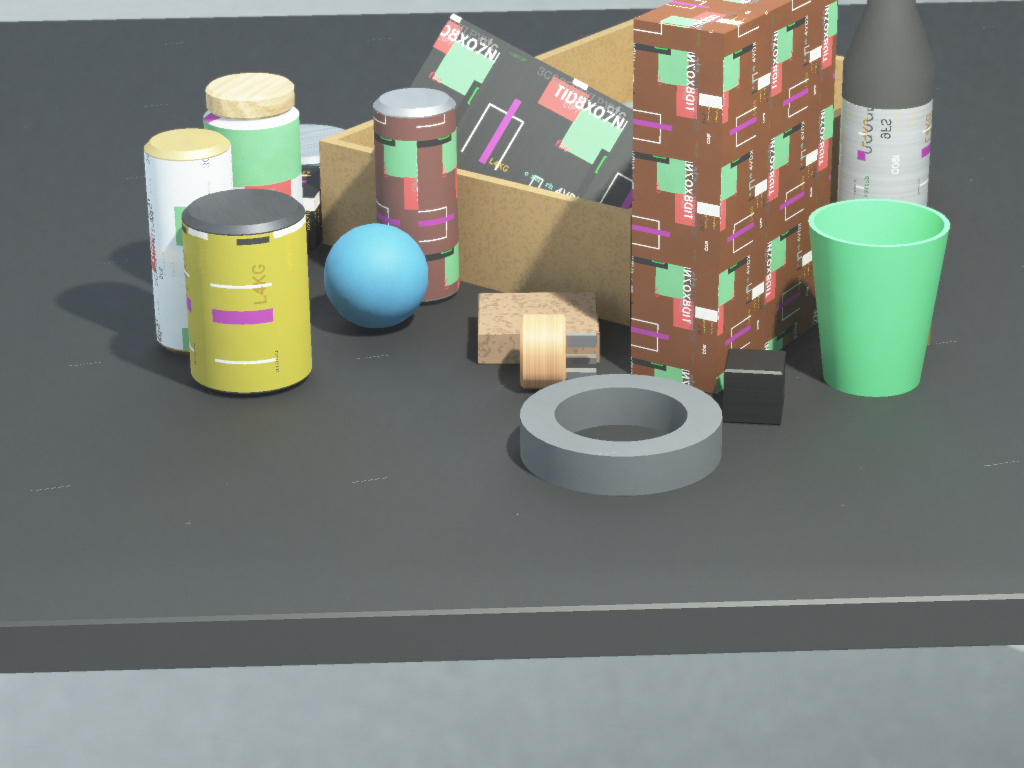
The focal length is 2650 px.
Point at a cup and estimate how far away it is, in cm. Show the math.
Location: (875, 291)
Edge pixels: (879, 199), (879, 396)
Size in the image = 396 - 199 = 197 px
True size ~ 12.2 cm
Depth = focal length * true size / size in the image = 2650 * 12.2 / 197 = 164.1 cm
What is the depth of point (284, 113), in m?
1.670
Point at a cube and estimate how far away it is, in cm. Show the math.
Location: (754, 386)
Edge pixels: (752, 423), (755, 349)
Size in the image = sqrt((755 - 752)**2 + (423 - 349)**2) = 74 px
True size ~ 4.4 cm
Depth = focal length * true size / size in the image = 2650 * 4.4 / 74 = 157.6 cm
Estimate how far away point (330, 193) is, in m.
1.824
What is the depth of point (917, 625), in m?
1.363
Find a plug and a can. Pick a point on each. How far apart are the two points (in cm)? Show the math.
Plug: pixel (550, 351), depth ~ 158.5 cm
Can: pixel (247, 292), depth ~ 157.0 cm
Gap in the image plane ~ 18.3 cm
Depth gap = 158.5 - 157.0 = 1.5 cm
Total distance = sqrt(gap in the image plane**2 + depth gap**2) = sqrt(18.3**2 + 1.5**2) = 18.4 cm
